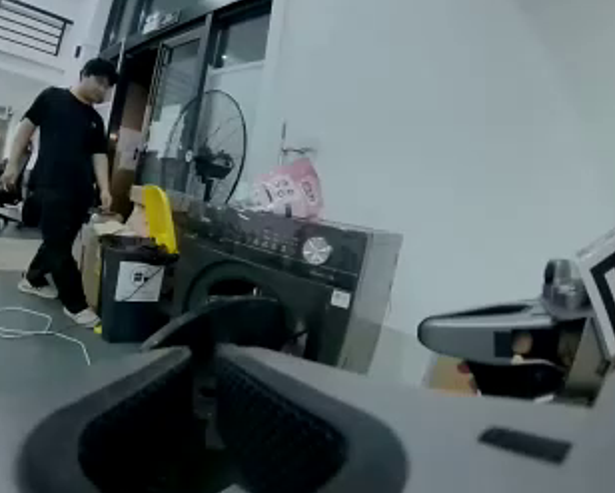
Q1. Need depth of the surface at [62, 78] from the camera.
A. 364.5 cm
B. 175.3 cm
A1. A

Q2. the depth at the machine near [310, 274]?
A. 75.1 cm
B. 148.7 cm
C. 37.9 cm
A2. A

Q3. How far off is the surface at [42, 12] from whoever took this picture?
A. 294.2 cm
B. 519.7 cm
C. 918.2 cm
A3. A

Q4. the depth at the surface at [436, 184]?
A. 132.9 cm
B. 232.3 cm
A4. A

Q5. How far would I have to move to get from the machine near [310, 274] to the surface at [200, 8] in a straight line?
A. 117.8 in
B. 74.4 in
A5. A

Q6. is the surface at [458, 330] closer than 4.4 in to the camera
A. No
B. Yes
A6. A

